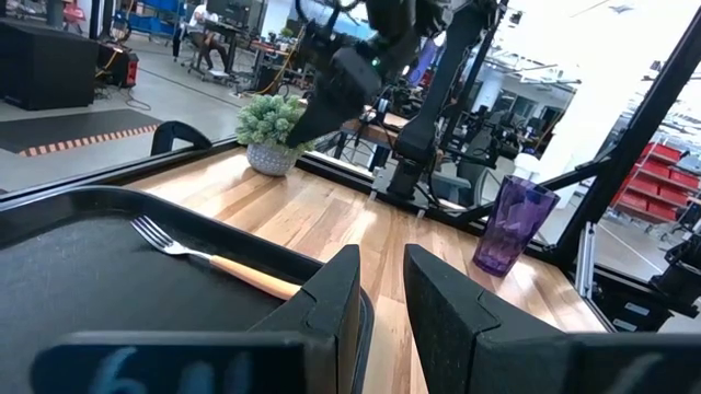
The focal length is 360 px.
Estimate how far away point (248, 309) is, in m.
0.34
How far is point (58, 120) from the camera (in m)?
2.74
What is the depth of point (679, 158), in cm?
447.6
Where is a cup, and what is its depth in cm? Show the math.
Position in the image: (524, 203)
Endpoints: (489, 273), (534, 184)
Apparent size = sqrt((534 - 489)^2 + (273 - 184)^2) = 100 px
Actual size ≈ 16.5 cm
Depth = focal length * actual size / apparent size = 360 * 16.5 / 100 = 59.4 cm
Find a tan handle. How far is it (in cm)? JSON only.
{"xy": [280, 289], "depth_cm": 36.2}
